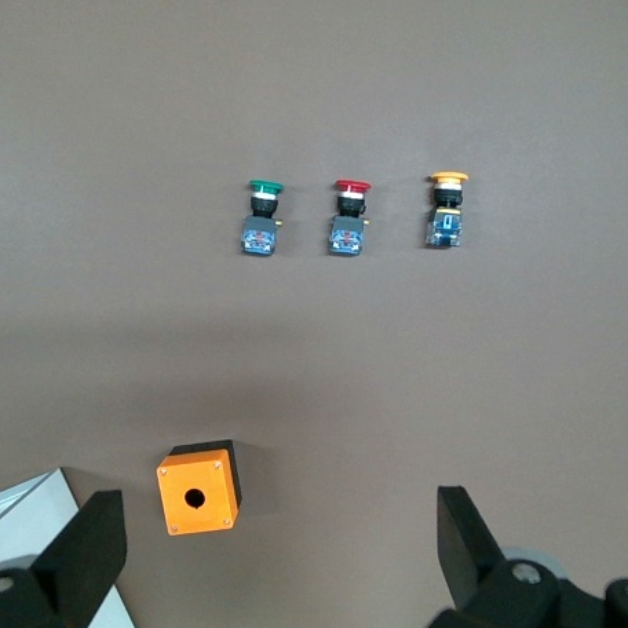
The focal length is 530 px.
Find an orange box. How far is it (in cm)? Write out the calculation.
Location: (197, 474)
Edge pixels: (194, 445), (204, 530)
Apparent size = √((204 − 194)² + (530 − 445)²) = 86 px
Actual size ≈ 9.3 cm
Depth = focal length × actual size / apparent size = 530 × 9.3 / 86 = 57.3 cm
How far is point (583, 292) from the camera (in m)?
0.595
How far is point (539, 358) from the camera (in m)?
0.605
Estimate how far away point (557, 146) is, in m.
0.578
